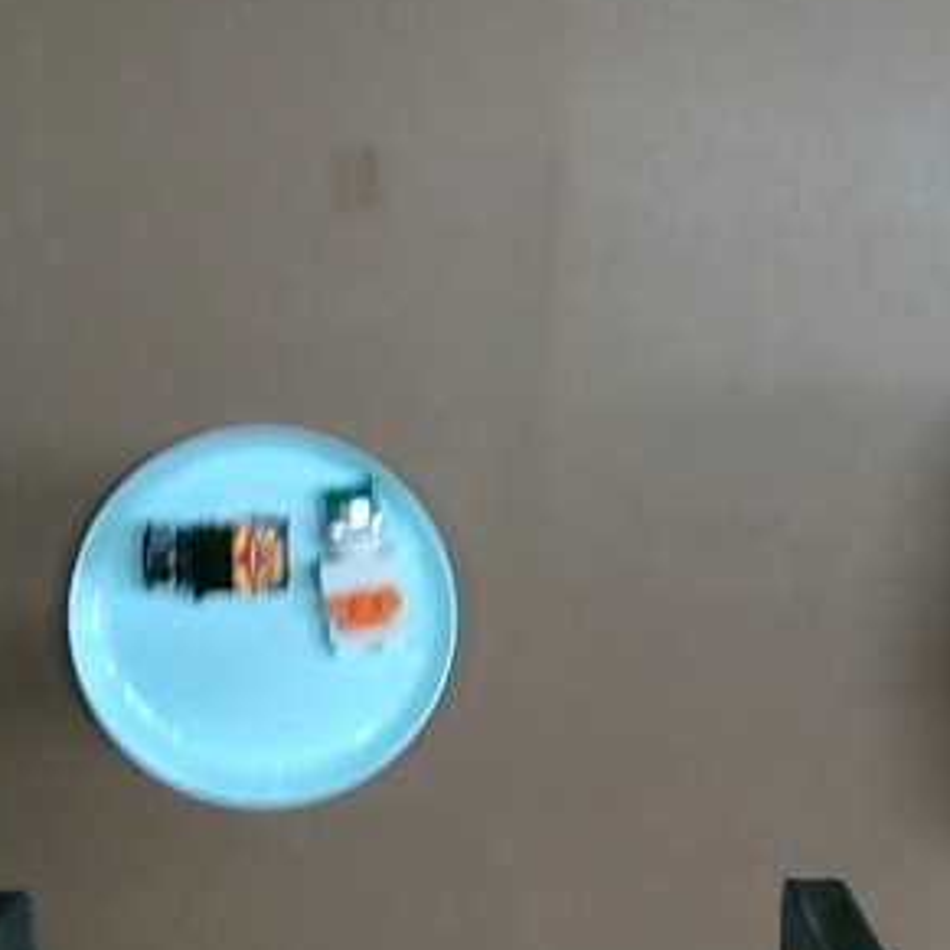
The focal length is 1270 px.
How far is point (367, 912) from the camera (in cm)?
64.1
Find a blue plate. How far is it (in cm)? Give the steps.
Pixel: (220, 696)
Opposite edges: (70, 618), (455, 618)
Span in pixels = 455 − 70 = 385 px
Physical span ≈ 18.4 cm
Depth = focal length × physical span ÷ span in pixels = 1270 × 18.4 ÷ 385 = 60.7 cm
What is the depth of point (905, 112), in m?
0.612
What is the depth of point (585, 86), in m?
0.602
